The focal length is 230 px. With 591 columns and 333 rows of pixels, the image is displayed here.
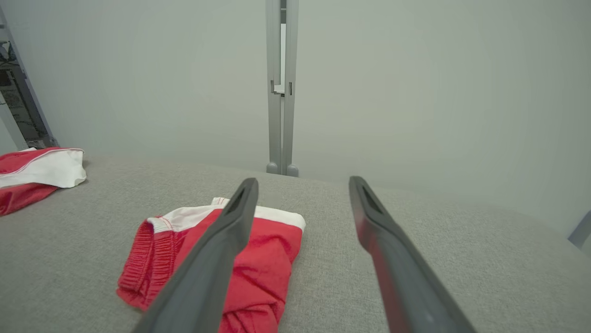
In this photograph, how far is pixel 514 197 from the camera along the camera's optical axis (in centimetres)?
66.0

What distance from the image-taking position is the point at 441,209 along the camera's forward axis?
1.238 feet

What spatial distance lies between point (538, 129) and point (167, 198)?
34.51 inches

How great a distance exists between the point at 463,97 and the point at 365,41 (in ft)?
0.949

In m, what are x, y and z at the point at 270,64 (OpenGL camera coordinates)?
(-0.067, 0.281, -0.632)

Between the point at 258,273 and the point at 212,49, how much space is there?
2.117 ft

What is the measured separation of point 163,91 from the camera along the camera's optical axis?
2.388 ft

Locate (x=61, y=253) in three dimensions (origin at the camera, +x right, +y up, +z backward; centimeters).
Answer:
(-27.4, -10.2, -25.3)

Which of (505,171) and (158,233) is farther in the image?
(505,171)

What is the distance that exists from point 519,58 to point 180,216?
77.1 cm

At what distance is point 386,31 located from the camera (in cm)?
54.2

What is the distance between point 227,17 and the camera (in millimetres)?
596

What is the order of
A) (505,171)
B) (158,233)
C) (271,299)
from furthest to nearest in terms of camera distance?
(505,171), (158,233), (271,299)

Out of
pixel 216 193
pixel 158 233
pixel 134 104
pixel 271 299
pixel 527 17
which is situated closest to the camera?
pixel 271 299

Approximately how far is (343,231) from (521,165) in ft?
2.146

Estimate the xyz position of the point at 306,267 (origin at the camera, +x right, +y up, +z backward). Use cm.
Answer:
(1.3, -11.4, -25.5)

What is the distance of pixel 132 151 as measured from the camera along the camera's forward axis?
2.821 feet

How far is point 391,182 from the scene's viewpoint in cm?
71.1

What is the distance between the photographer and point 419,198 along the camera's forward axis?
1.320 feet

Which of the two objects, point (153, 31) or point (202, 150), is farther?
point (202, 150)

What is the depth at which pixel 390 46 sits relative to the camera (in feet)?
1.819

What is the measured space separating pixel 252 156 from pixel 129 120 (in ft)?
1.540

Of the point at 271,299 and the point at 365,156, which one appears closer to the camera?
the point at 271,299
